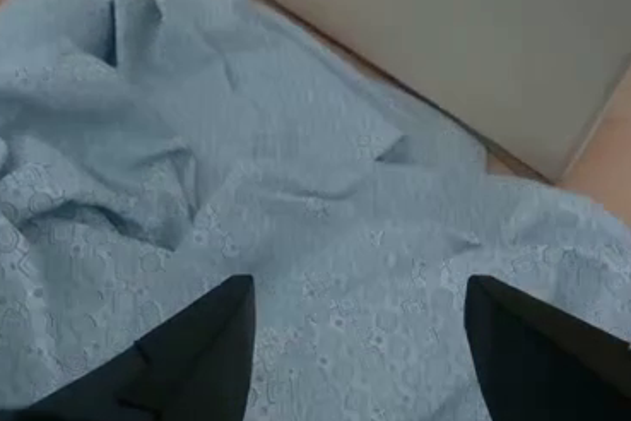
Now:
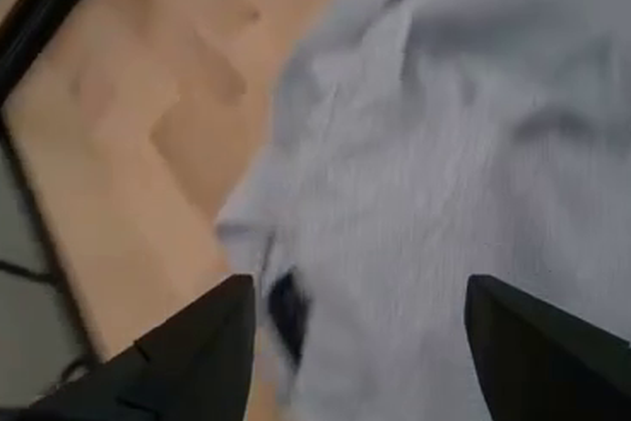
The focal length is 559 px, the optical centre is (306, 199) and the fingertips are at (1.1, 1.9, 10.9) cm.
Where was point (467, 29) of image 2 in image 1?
[44, 111]
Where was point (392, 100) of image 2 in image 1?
out of view
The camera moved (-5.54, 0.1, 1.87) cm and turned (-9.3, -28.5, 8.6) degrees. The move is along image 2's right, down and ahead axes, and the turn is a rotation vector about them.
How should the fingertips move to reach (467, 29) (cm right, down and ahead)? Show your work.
In image 1: (44, 111)
Lens distortion: small
Without the rotation = (44, 111) rotated by (9.3, 28.5, -8.6) degrees = (319, 45)
Parallax in x = 319 - 467 = -148 px
Pixels from centre = 319 - 306 = 13 px
Depth = (focal length · move right - pixels from centre · move ahead) / parallax = (559 · (-5.54) - 13 · 1.87) / (-148) = (-3096.86 - 24.31) / (-148) = -3121.17 / (-148) = 21.1 cm
Right of the camera = (x - centre x) · depth / focal length = (467 - 306) · 21.1 / 559 = 6.1 cm
Down from the camera = (y - centre y) · depth / focal length = (29 - 199) · 21.1 / 559 = -6.4 cm
From the fingertips = (right, down, depth) - fingertips = (6.1, -6.4, 21.1) - (1.1, 1.9, 10.9) = (5.0, -8.3, 10.2) cm
Between the fingers? no
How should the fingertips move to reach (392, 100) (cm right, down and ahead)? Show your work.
In image 1: out of view, so can't triangulate
Estimated depth ≈ 20.0 cm
Right of the camera = (x - centre x) · depth / focal length = (392 - 306) · 20.0 / 559 = 3.1 cm
Down from the camera = (y - centre y) · depth / focal length = (100 - 199) · 20.0 / 559 = -3.5 cm
From the fingertips = (right, down, depth) - fingertips = (3.1, -3.5, 20.0) - (1.1, 1.9, 10.9) = (2.0, -5.4, 9.1) cm
Between the fingers? no
